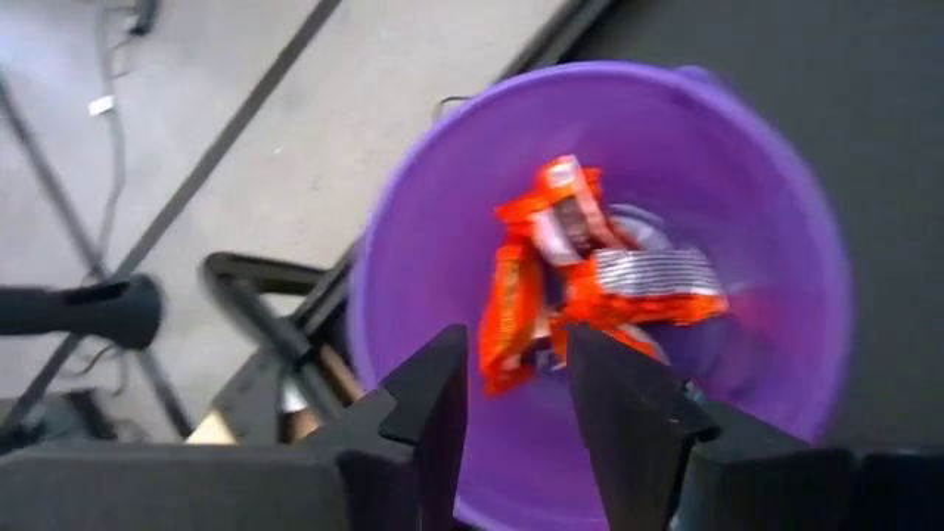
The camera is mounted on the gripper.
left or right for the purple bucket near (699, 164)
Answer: Right
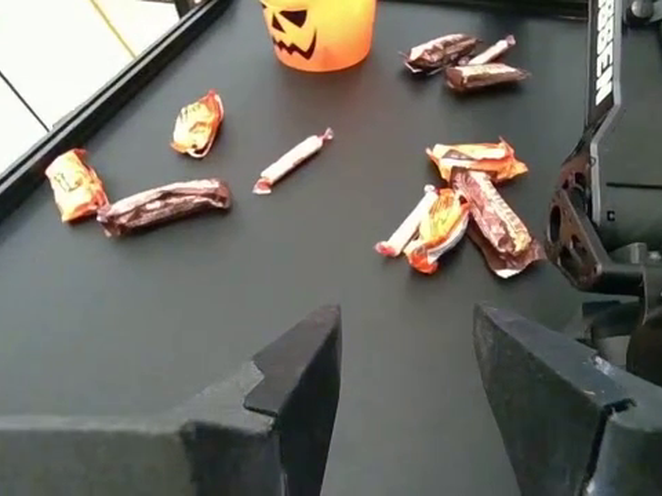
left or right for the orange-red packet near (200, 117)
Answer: Left
